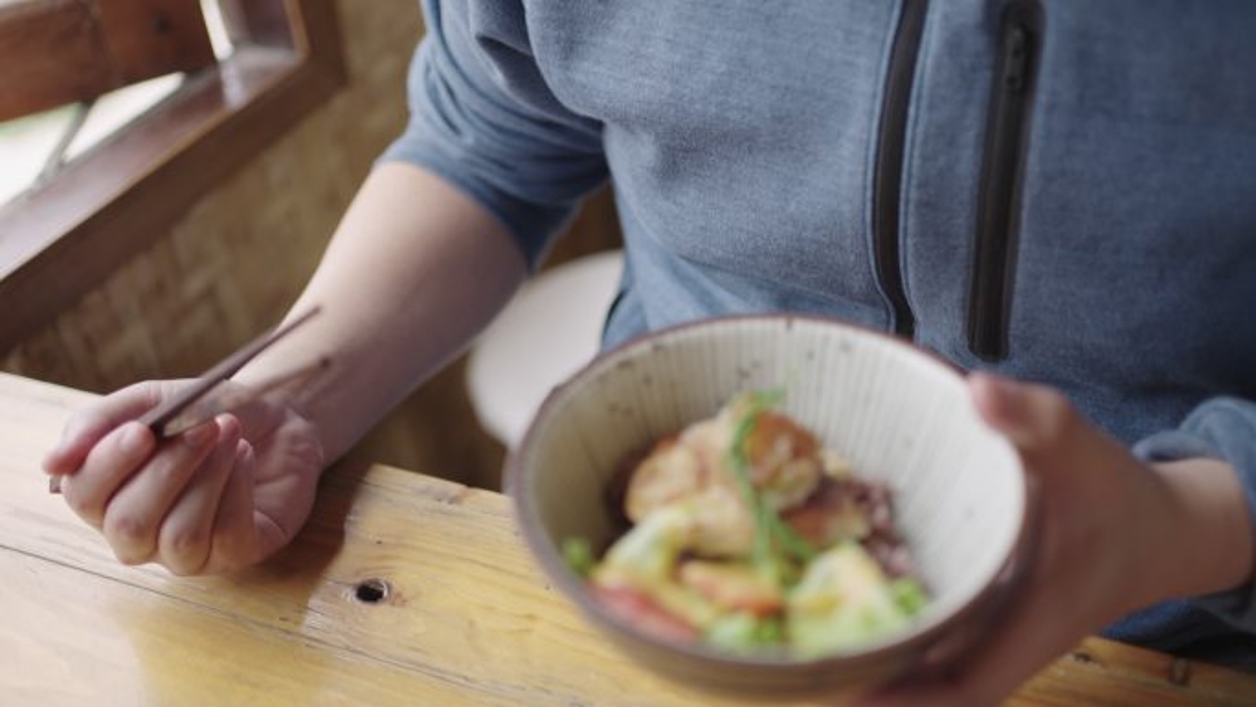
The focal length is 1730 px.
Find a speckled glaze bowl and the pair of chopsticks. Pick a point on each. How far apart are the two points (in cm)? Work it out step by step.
Speckled glaze bowl: pixel (849, 419), depth ≈ 61.2 cm
Pair of chopsticks: pixel (210, 381), depth ≈ 71.3 cm
Gap across the image ≈ 25.1 cm
Depth gap = 71.3 − 61.2 = 10.1 cm
Total distance = √(gap across the image² + depth gap²) = √(25.1² + 10.1²) = 27.1 cm
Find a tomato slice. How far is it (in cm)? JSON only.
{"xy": [645, 614], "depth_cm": 53.7}
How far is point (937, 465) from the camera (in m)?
0.589
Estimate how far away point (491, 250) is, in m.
0.947
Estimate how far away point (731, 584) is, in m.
0.549
